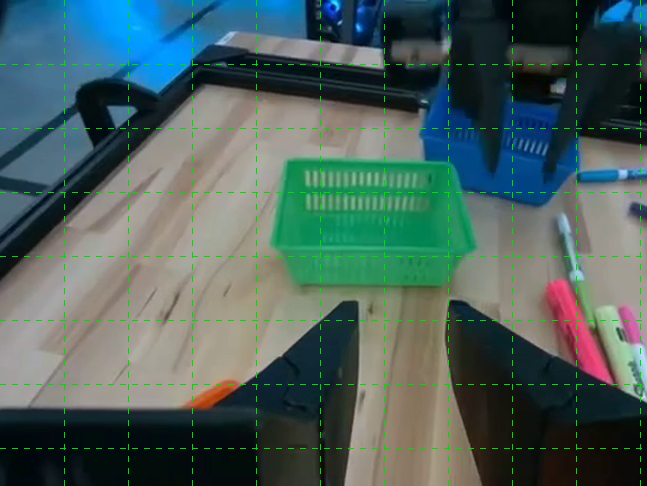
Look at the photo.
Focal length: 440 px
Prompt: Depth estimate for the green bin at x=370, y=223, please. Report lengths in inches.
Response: Estimated at 16.3 in.

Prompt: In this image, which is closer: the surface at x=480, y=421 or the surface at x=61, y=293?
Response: The closer one is the surface at x=480, y=421.

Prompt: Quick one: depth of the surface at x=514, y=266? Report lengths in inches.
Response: Roughly 14.7 in from the viewpoint.

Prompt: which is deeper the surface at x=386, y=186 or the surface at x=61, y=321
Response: the surface at x=386, y=186

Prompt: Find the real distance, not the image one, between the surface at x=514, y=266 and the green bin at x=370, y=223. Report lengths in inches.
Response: About 5.4 in apart.

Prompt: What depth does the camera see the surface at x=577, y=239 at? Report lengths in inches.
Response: About 15.5 in.

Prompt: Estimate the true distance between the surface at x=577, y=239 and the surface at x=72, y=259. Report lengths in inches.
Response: Somewhere around 17.9 in.

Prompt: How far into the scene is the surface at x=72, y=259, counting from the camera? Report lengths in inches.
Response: It's 15.5 in away.

